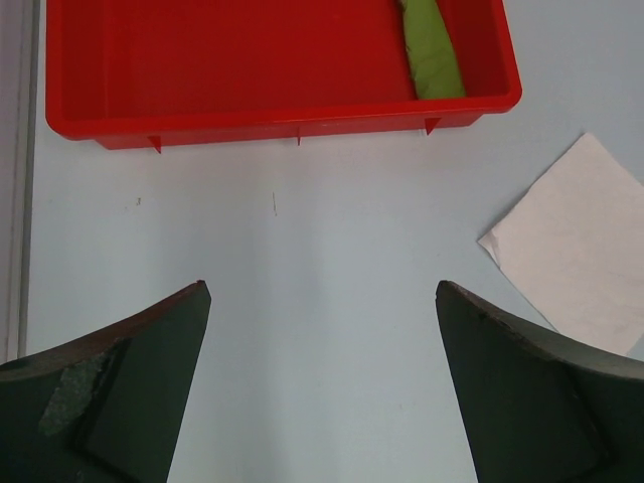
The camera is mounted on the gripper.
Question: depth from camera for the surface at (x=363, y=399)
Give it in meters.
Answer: 0.394 meters

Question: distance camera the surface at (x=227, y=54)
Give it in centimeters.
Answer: 43.9 centimeters

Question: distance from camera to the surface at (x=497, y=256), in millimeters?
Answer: 430 millimeters

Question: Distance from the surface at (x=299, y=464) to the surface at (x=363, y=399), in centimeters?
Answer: 8.7 centimeters

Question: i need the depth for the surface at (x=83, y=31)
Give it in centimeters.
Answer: 38.7 centimeters

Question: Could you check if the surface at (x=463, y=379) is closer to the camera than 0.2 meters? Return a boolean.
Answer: true

